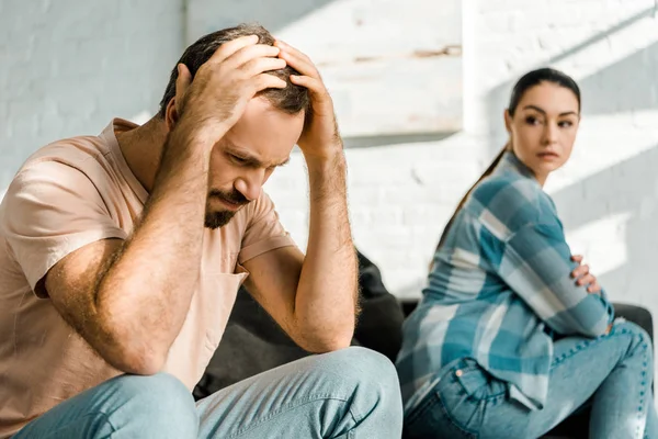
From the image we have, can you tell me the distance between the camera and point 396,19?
3438 mm

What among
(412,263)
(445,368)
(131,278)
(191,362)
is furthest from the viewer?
(412,263)

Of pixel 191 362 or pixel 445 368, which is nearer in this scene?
pixel 191 362

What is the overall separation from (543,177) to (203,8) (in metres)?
1.54

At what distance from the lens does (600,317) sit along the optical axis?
2.36 metres

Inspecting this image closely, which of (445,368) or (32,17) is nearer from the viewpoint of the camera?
(445,368)

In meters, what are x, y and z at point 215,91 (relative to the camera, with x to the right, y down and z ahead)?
(-0.17, -0.20, 1.47)

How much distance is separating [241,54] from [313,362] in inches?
19.5

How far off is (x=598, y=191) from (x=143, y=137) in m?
2.14

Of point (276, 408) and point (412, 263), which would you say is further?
point (412, 263)

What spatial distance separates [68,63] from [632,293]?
91.8 inches

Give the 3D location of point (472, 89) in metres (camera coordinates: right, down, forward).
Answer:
(0.51, -0.47, 3.44)

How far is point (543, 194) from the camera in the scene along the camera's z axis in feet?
8.16

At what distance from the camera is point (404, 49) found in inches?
135

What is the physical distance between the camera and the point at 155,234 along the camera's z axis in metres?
1.35

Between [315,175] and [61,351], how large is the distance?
0.56m

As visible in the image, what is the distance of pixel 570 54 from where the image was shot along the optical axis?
337 cm

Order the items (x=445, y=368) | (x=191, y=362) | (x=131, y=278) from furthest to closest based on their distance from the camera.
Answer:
(x=445, y=368), (x=191, y=362), (x=131, y=278)

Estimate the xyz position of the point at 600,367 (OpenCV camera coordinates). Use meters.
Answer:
(0.67, 0.36, 2.37)

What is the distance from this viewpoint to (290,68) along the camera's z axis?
1574 millimetres

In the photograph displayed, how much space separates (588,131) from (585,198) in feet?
0.77

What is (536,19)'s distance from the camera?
11.1 feet

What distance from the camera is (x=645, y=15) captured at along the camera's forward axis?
3.31 meters
